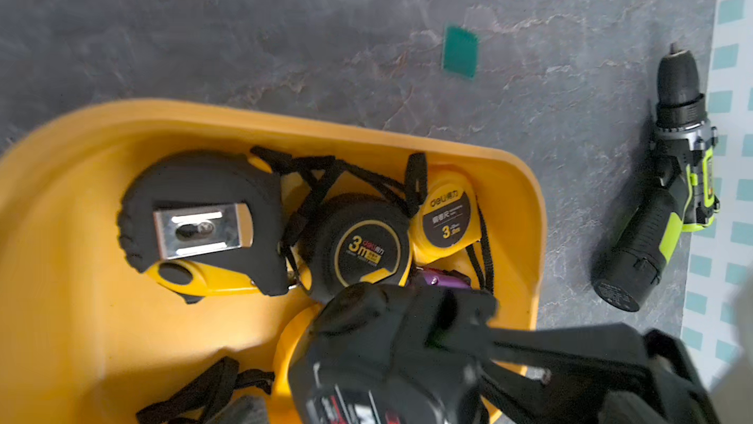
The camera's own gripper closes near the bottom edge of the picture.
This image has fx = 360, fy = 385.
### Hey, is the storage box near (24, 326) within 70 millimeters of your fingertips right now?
no

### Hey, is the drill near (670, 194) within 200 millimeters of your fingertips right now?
no

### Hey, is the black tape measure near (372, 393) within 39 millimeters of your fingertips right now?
yes

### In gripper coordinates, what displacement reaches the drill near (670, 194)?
right: 257 millimeters; down: 61 millimeters; forward: 283 millimeters

